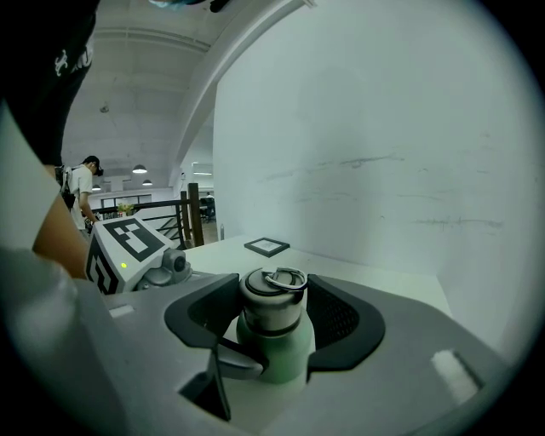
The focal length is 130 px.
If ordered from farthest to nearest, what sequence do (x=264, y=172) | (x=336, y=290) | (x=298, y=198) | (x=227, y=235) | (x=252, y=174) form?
(x=227, y=235)
(x=252, y=174)
(x=264, y=172)
(x=298, y=198)
(x=336, y=290)

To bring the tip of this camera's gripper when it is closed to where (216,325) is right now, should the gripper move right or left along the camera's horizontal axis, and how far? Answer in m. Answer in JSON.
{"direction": "left", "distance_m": 0.029}

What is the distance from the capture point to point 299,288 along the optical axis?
0.082 meters

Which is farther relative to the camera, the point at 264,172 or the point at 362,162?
the point at 264,172

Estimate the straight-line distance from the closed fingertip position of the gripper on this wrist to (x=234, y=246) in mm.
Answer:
448

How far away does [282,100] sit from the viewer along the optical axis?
0.411 meters

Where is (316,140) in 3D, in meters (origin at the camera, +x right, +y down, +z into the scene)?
(0.131, -0.230, 0.356)

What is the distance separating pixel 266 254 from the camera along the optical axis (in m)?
0.418

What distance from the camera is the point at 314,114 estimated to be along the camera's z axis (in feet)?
1.119

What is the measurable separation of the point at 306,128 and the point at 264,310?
1.541 ft

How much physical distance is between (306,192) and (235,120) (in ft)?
2.102

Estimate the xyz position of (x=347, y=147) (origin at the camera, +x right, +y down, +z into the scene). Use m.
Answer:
(0.200, -0.183, 0.298)

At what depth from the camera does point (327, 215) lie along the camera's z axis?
368mm

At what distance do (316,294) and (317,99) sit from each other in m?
0.507

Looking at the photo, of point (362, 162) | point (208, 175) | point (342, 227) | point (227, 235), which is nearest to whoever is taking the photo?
point (362, 162)

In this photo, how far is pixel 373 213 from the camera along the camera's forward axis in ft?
0.912

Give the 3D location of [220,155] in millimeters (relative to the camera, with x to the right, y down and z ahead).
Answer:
(-379, -421, 823)

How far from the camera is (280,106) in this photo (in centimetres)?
42.3

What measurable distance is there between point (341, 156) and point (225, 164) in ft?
2.308

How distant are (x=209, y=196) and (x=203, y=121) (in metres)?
3.718

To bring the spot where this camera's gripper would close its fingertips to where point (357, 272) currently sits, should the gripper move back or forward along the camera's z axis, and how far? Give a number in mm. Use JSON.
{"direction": "forward", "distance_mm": 179}

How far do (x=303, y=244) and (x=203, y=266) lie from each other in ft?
1.111

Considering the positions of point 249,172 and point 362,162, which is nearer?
point 362,162

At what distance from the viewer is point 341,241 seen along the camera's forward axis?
1.140ft

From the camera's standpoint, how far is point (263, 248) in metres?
0.465

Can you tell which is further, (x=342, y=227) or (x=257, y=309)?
(x=342, y=227)

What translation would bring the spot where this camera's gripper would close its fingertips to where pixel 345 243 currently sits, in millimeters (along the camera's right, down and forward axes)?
(213, 30, 233)
